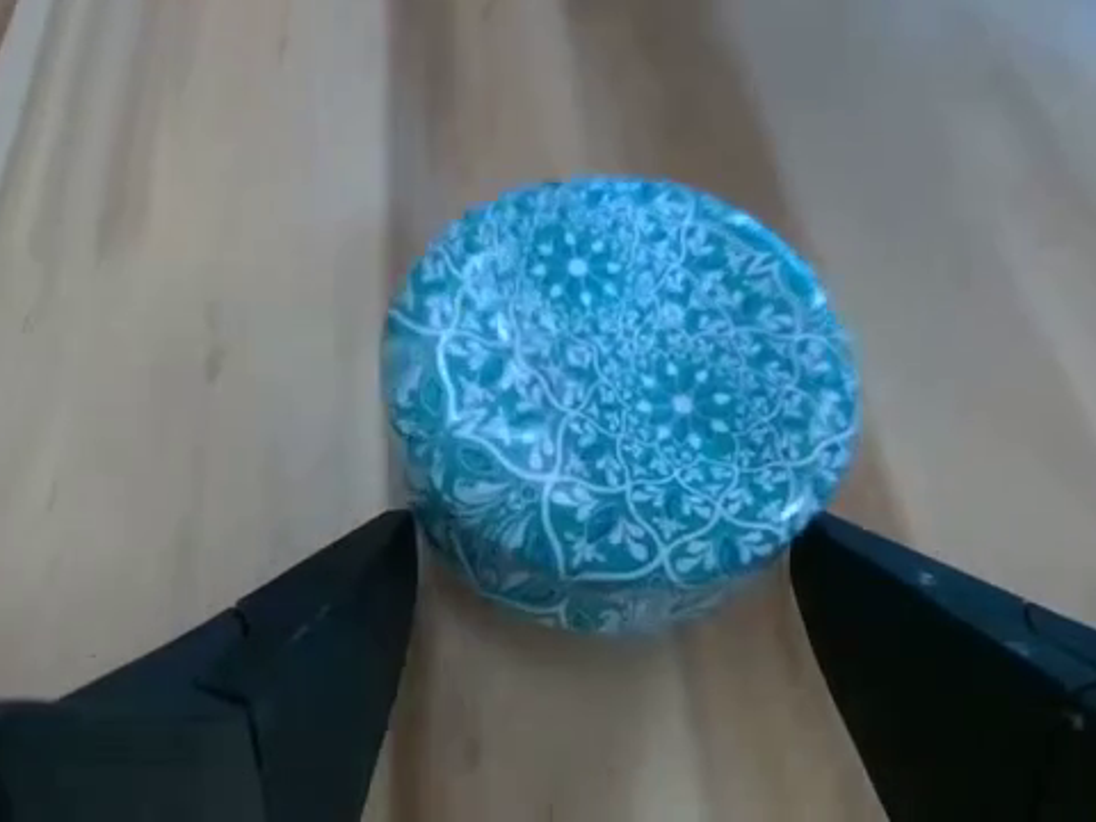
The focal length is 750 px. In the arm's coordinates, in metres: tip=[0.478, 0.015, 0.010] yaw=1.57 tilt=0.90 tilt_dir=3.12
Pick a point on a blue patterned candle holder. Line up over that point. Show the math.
Blue patterned candle holder: at (617, 391)
Spot straight below the gripper: (620, 542)
Error right in the image ≈ -0.003 m
Error up in the image ≈ 0.008 m
Image right, in the arm's axes = (cos(yaw), sin(yaw)) = (cos(1.57), sin(1.57)) = (0.001, 1.000)
Image up, in the arm's axes = (-sin(yaw), cos(yaw)) = (-1.000, 0.001)
Move = error right · image right + error up · image up = -0.003 · (0.001, 1.000) + 0.008 · (-1.000, 0.001) = (-0.008, -0.003) m
Goal = tip + move = (0.478, 0.015) + (-0.008, -0.003) = (0.470, 0.012) m
Distance to move = √((-0.008)² + (-0.003)²) = 0.009 m
Lined up before the move (within 0.02 m)? 0.009 < 0.02, so yes
